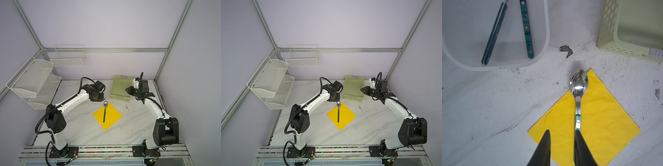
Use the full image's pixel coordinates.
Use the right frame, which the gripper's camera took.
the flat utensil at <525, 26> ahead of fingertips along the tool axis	0.17 m
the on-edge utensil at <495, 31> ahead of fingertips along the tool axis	0.15 m
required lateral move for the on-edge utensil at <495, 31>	Left
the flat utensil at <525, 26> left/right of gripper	Left
